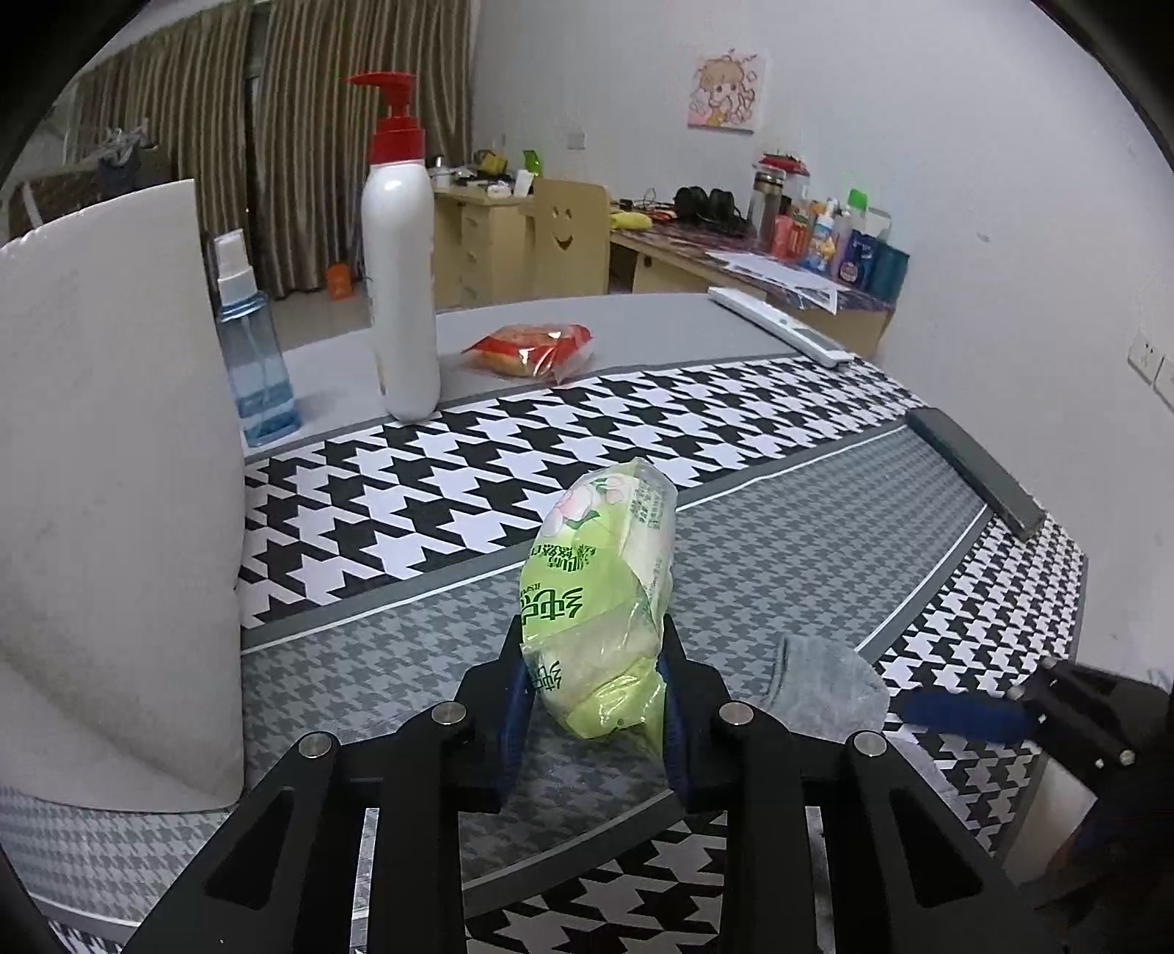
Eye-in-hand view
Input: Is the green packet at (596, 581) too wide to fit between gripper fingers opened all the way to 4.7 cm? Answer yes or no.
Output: No
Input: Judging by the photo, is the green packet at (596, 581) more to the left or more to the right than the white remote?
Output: left
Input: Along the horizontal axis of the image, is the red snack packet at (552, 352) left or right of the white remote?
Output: left
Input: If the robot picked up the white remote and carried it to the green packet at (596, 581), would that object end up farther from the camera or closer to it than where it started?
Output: closer
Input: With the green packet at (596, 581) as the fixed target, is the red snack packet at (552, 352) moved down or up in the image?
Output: down
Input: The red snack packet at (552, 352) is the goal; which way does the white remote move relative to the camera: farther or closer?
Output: closer
